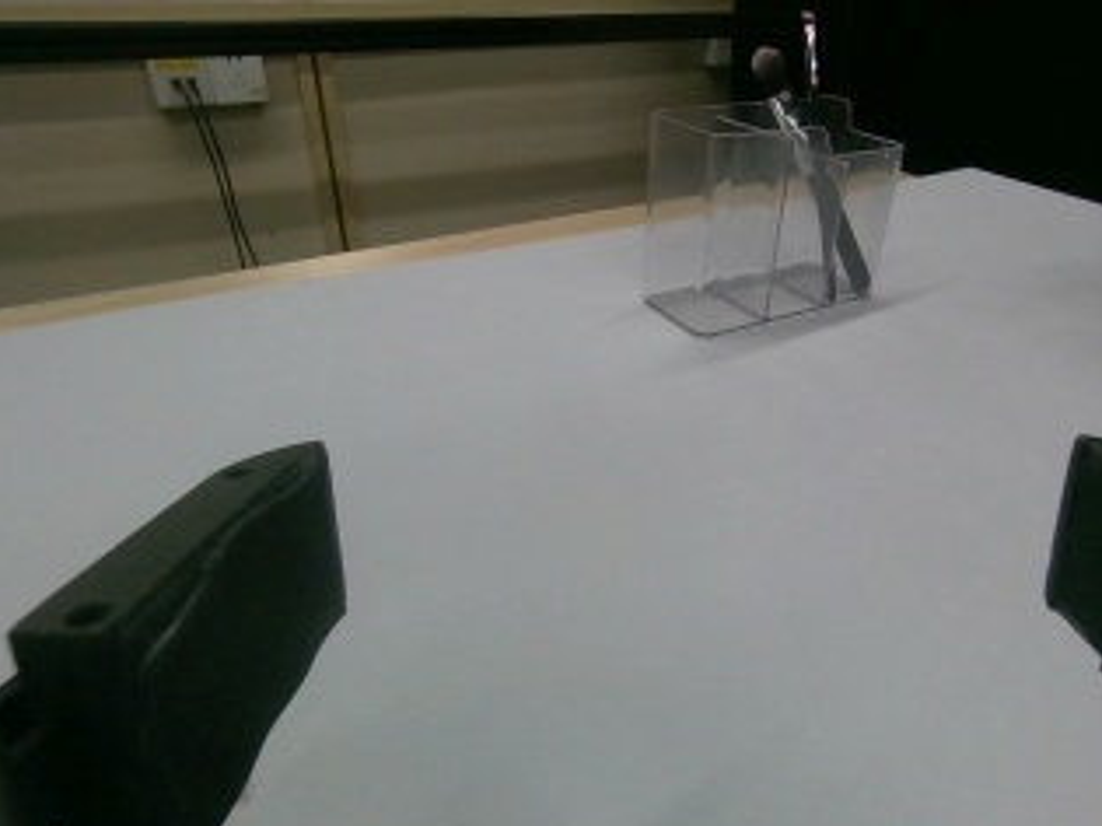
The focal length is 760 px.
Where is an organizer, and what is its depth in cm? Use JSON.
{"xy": [771, 194], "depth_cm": 36.2}
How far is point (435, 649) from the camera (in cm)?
21.4
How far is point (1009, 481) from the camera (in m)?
0.291
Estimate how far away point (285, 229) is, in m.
1.424
